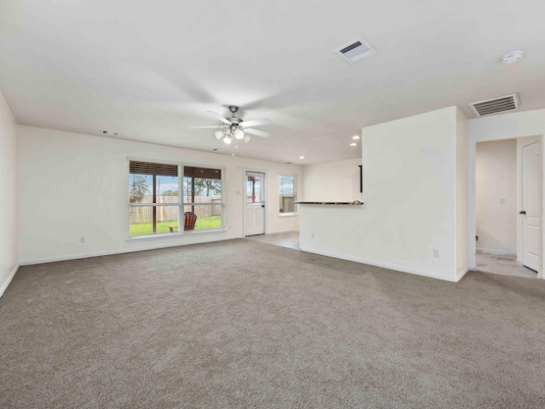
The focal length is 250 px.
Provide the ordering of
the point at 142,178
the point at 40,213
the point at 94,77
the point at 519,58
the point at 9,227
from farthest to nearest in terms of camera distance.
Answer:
the point at 142,178
the point at 40,213
the point at 9,227
the point at 94,77
the point at 519,58

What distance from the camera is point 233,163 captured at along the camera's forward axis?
23.8 feet

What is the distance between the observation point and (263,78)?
2.63 meters

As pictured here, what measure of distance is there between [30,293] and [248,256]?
3.08 m

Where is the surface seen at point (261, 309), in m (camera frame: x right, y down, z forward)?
(-0.11, 1.07, 2.54)

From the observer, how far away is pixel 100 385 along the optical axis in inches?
59.7

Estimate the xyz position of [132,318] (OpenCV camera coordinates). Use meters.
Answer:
(-1.32, 1.08, 2.39)

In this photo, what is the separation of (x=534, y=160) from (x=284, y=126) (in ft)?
13.2

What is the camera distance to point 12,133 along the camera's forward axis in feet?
12.7

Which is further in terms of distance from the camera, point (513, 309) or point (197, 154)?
point (197, 154)

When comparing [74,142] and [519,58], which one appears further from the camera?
[74,142]

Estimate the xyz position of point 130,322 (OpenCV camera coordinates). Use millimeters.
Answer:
(-1293, 1079, 2310)

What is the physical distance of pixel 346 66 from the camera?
237cm

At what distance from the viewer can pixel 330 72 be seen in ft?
8.15

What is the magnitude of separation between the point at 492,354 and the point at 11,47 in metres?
4.50

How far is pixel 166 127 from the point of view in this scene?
4.41 m

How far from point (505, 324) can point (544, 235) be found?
223cm

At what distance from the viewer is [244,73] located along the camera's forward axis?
2.51 metres

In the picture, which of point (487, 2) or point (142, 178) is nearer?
point (487, 2)

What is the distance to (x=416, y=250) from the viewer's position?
3667 mm

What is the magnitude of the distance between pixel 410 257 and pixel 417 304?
51.0 inches

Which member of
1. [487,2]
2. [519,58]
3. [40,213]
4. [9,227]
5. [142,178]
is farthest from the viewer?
[142,178]

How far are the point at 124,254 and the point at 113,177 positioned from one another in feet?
5.35
